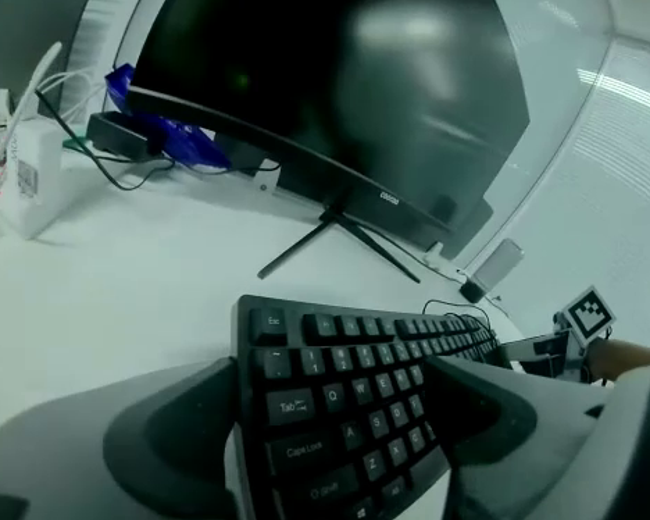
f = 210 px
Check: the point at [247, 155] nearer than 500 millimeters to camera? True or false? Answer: true
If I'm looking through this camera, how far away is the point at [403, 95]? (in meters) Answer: 0.189 meters
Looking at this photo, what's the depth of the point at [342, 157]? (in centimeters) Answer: 21.4 centimeters
